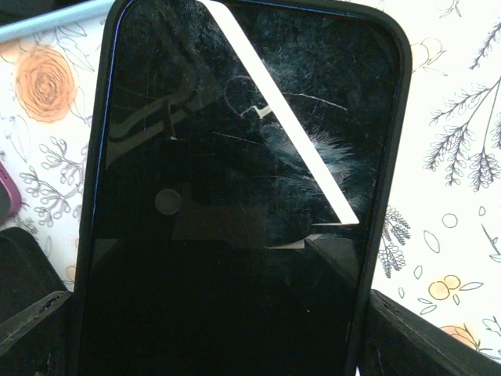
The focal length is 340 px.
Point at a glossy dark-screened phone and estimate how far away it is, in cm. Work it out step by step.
Position in the image: (250, 97)
Opposite edges: (87, 174), (385, 208)
Size in the image = √((385 − 87)² + (208 − 174)²) = 300 px
True size ≈ 7.2 cm
Distance = focal length × true size / size in the image = 340 × 7.2 / 300 = 8.2 cm
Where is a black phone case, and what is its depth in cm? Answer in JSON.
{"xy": [1, 277], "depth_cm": 20.8}
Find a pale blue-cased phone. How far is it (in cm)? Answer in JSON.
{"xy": [1, 31], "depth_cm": 16.7}
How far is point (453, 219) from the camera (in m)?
0.141
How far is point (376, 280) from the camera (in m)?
0.154
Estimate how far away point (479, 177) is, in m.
0.135
